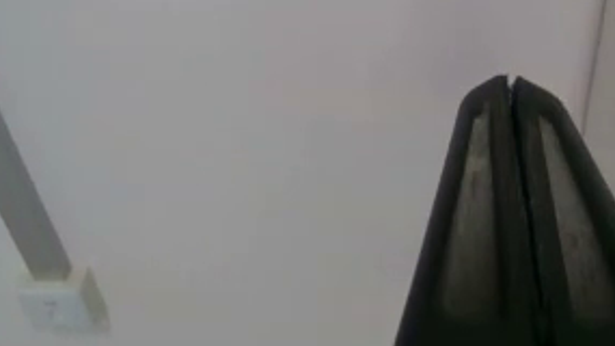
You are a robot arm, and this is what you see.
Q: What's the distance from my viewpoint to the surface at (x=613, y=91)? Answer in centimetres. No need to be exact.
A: 49 cm
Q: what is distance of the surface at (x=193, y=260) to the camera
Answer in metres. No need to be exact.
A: 0.73 m
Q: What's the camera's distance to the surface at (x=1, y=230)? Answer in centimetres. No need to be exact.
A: 72 cm
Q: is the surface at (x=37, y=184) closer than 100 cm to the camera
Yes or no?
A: yes
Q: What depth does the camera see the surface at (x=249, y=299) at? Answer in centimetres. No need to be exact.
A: 77 cm
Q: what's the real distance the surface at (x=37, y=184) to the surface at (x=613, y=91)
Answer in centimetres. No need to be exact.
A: 50 cm
